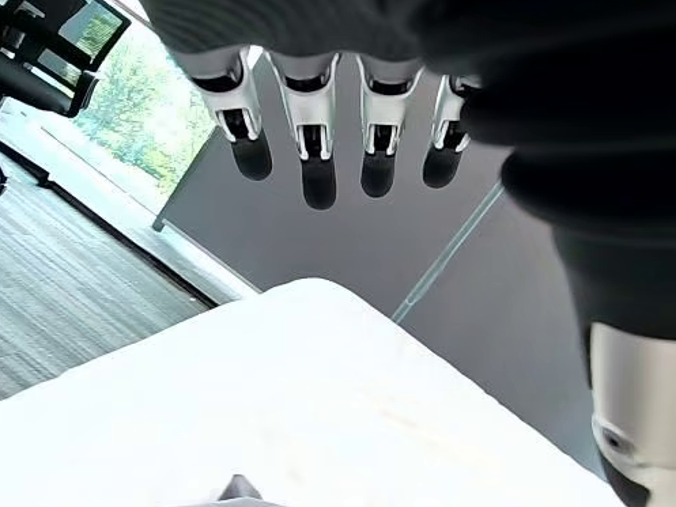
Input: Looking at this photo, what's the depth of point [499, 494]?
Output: Approximately 0.506 m.
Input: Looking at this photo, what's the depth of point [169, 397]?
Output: Approximately 0.352 m.
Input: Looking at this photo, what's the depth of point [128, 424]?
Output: Approximately 0.309 m.
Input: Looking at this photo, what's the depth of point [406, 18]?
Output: Approximately 0.063 m.
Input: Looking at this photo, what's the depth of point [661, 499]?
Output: Approximately 0.104 m.
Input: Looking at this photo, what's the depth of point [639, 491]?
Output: Approximately 0.106 m.
